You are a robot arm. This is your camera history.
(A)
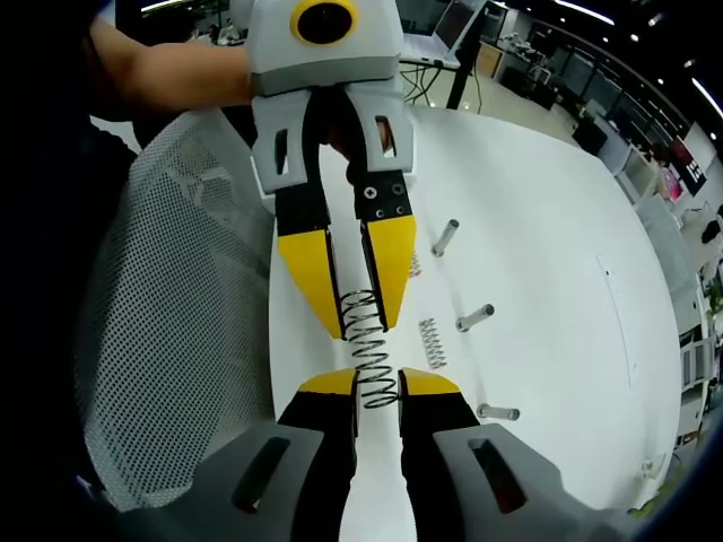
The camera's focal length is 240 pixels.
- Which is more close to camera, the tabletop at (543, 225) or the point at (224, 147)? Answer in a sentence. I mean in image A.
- Looking at the tabletop at (543, 225) and the point at (224, 147), what sits nearer the lens is the point at (224, 147).
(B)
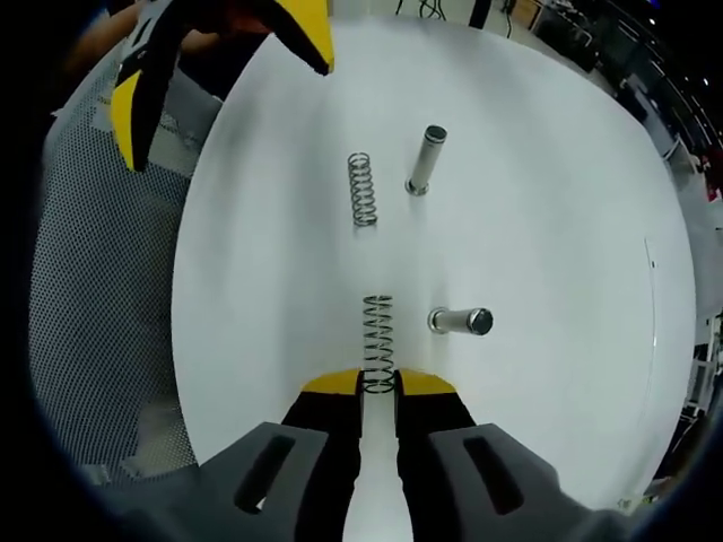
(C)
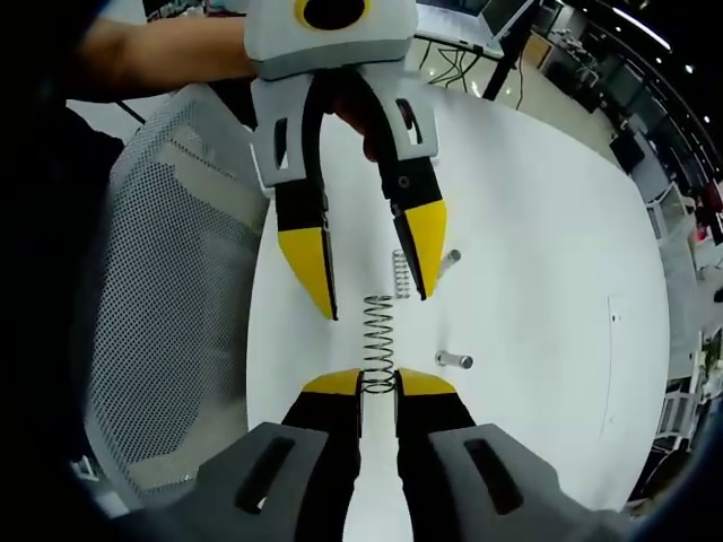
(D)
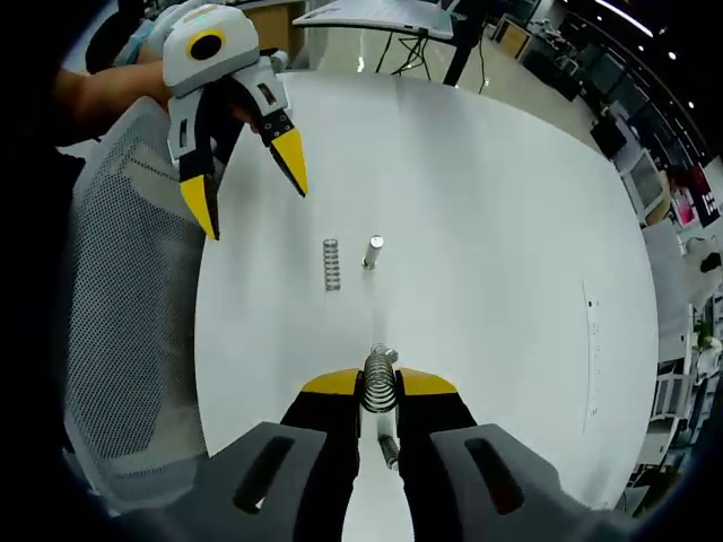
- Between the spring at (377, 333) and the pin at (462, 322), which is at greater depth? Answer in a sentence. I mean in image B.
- Of the pair the spring at (377, 333) and the pin at (462, 322), the one farther out is the spring.
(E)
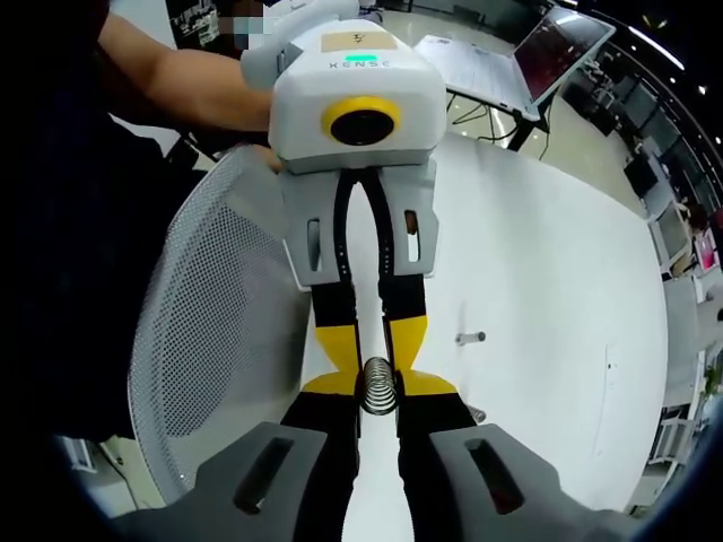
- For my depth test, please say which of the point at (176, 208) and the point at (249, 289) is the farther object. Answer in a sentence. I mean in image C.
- When the point at (176, 208) and the point at (249, 289) are compared by camera distance, the farther is the point at (249, 289).
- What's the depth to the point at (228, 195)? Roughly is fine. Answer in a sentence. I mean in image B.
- The distance from the camera to the point at (228, 195) is 160mm.
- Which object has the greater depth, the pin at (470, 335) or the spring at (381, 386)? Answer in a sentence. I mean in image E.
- Depth comparison of the pin at (470, 335) and the spring at (381, 386): the farther is the pin.
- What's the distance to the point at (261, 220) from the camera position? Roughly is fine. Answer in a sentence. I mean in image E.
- The range from the camera to the point at (261, 220) is 241mm.
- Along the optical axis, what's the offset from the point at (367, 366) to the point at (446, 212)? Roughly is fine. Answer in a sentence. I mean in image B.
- The point at (446, 212) is more remote from the camera than the point at (367, 366) by 23mm.
